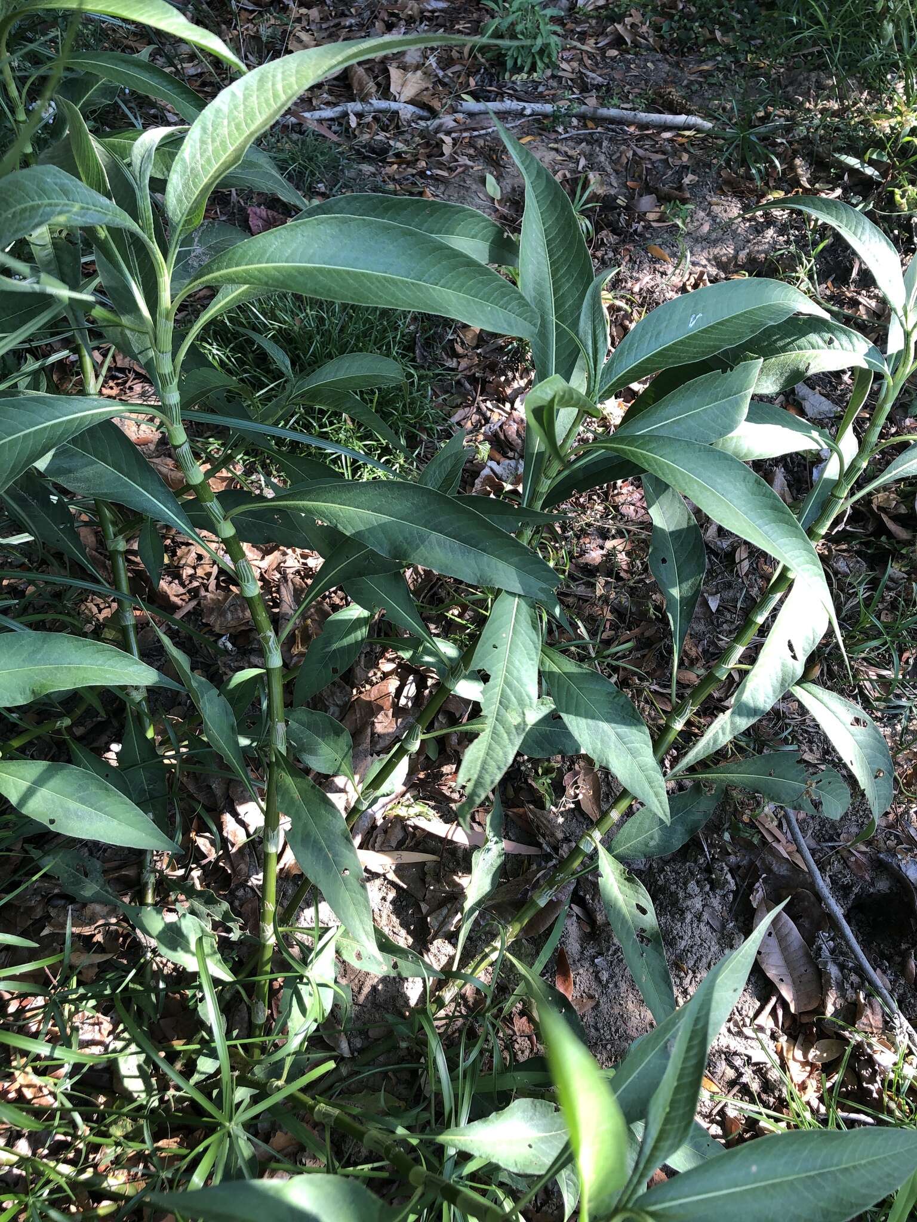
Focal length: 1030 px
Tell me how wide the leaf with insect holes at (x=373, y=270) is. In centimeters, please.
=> I'd put it at 4.7 centimeters.
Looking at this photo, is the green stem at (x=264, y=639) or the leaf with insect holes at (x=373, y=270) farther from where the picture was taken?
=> The farther one is the green stem.
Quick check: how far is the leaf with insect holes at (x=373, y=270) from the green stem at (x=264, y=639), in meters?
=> 0.265 meters
